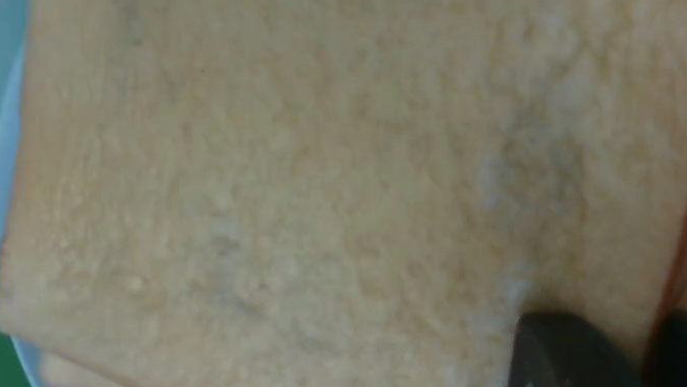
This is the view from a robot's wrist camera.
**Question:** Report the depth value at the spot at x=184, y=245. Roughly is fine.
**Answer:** ~0.13 m

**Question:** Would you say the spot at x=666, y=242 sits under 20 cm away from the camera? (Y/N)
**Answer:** Y

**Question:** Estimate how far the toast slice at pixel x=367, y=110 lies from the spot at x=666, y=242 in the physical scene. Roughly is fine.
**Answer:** ~0.04 m

